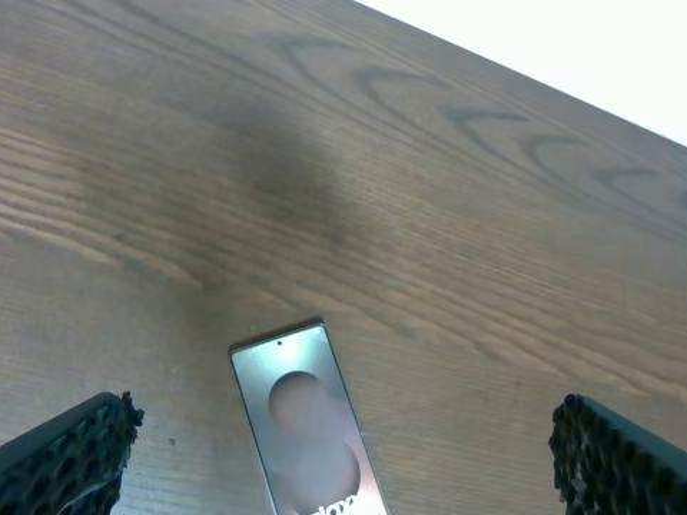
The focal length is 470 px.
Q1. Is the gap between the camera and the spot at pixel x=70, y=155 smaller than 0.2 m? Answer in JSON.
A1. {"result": false}

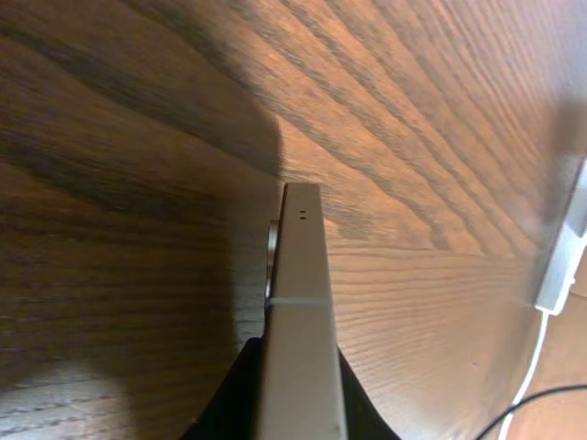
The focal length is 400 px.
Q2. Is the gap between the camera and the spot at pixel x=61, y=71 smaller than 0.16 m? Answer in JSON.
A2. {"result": true}

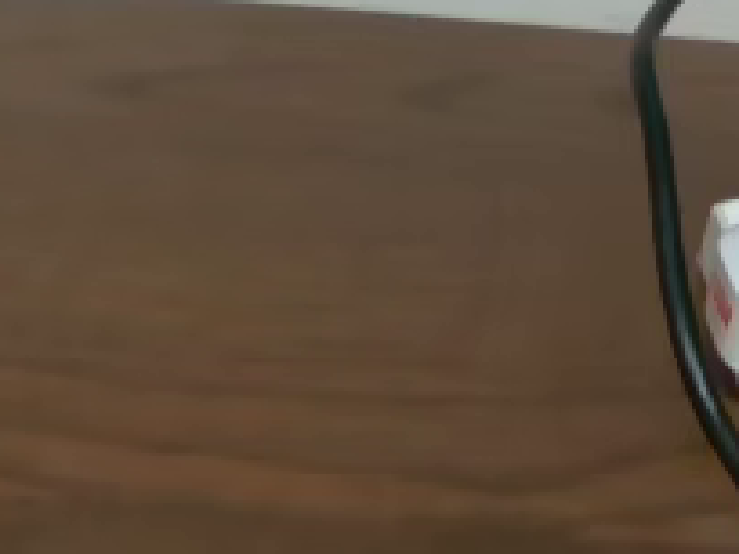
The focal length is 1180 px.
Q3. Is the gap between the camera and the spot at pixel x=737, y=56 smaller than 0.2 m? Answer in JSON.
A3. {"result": false}

